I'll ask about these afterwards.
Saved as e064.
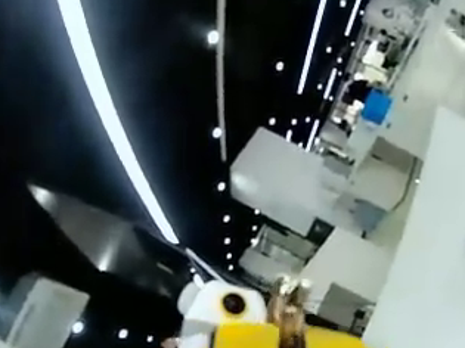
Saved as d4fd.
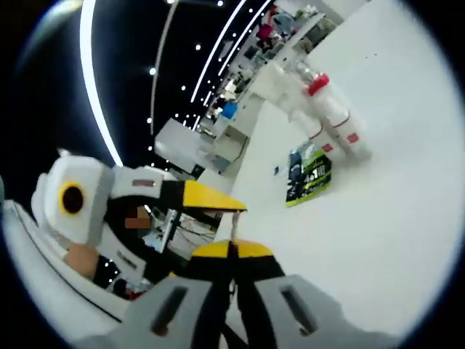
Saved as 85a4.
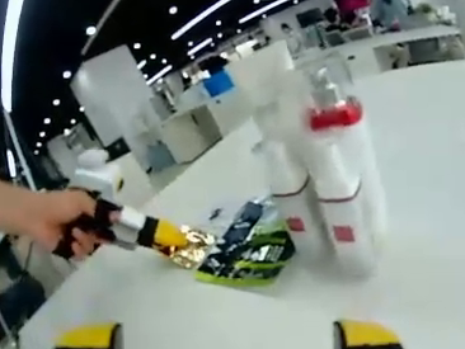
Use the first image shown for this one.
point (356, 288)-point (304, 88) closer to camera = point (356, 288)
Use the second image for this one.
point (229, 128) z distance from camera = 3.7m
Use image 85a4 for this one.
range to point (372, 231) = 0.2m
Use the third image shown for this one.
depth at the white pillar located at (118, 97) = 4.2m
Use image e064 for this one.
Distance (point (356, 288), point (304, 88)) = 4.4m
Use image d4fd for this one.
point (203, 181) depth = 2.2m
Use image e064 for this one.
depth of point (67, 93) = 2.2m
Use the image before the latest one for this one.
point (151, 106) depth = 3.2m
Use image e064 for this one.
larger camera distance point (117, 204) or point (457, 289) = point (117, 204)
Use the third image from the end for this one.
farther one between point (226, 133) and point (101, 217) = point (226, 133)
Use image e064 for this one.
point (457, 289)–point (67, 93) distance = 2.6m
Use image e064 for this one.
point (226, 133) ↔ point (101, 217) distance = 4.0m
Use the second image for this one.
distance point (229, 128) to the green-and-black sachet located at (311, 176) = 3.7m
